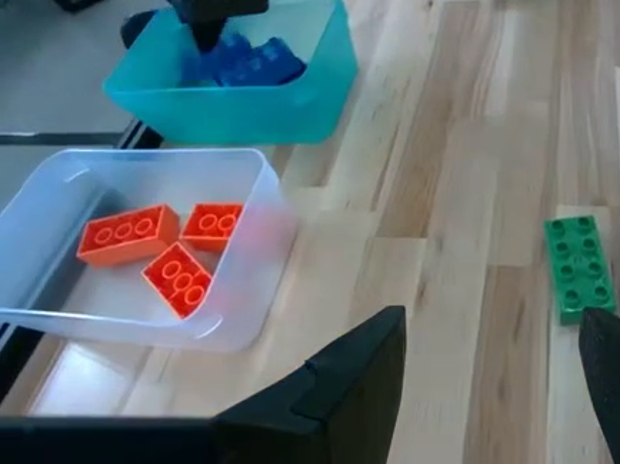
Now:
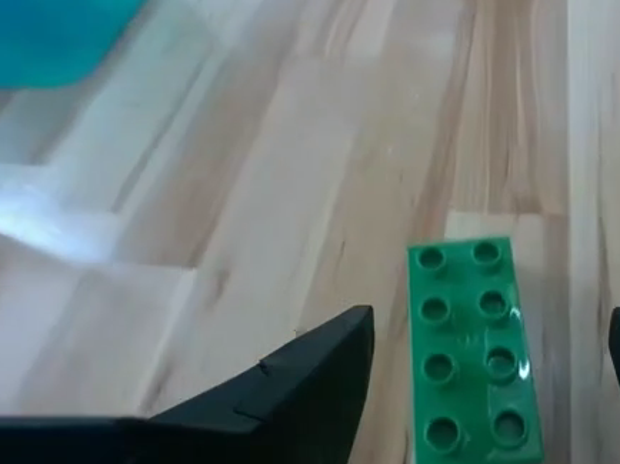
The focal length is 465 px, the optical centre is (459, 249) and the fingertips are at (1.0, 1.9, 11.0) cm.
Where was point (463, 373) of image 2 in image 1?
[577, 272]
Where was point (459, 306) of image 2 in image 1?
[573, 245]
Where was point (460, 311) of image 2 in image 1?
[574, 248]
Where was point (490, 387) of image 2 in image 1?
[591, 278]
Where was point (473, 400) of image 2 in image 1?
[584, 283]
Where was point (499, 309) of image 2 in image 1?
[592, 246]
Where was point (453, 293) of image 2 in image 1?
[570, 240]
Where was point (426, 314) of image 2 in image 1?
[558, 249]
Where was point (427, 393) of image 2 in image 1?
[562, 281]
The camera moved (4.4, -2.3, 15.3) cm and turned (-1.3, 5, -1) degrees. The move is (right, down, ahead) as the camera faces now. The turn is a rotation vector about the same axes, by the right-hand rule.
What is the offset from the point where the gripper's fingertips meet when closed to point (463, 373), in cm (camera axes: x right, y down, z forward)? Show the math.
Same point in image 1: (577, 272)
Lens distortion: small
With the camera's turn undone = (577, 272) rotated by (1.3, -5, 1) degrees = (534, 263)
Disparity in y = 263 - 373 = -110 px
Pixels from centre = 263 - 249 = 14 px
Depth = (focal length * move down - pixels from centre * move ahead) / disparity = (465 * (-2.3) - 14 * 15.3) / (-110) = (-1069.5 - 214.2) / (-110) = -1283.7 / (-110) = 11.7 cm
Right of the camera = (x - centre x) * depth / focal length = (463 - 459) * 11.7 / 465 = 0.1 cm
Down from the camera = (y - centre y) * depth / focal length = (373 - 249) * 11.7 / 465 = 3.1 cm
Offset = (right, down, depth) - fingertips = (0.1, 3.1, 11.7) - (1.0, 1.9, 11.0) = (-0.9, 1.2, 0.7) cm
Between the fingers? maybe
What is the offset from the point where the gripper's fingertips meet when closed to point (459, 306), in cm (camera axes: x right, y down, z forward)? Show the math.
Same point in image 1: (573, 245)
Lens distortion: small
With the camera's turn undone = (573, 245) rotated by (1.3, -5, 1) degrees = (531, 236)
Disparity in x = 531 - 459 = 72 px
Pixels from centre = 531 - 459 = 72 px
Depth = (focal length * move right - pixels from centre * move ahead) / disparity = (465 * 4.4 - 72 * 15.3) / 72 = (2046 - 1101.6) / 72 = 944.4 / 72 = 13.1 cm
Right of the camera = (x - centre x) * depth / focal length = (459 - 459) * 13.1 / 465 = 0.0 cm
Down from the camera = (y - centre y) * depth / focal length = (306 - 249) * 13.1 / 465 = 1.6 cm
Offset = (right, down, depth) - fingertips = (0.0, 1.6, 13.1) - (1.0, 1.9, 11.0) = (-1.0, -0.3, 2.1) cm
Between the fingers? no
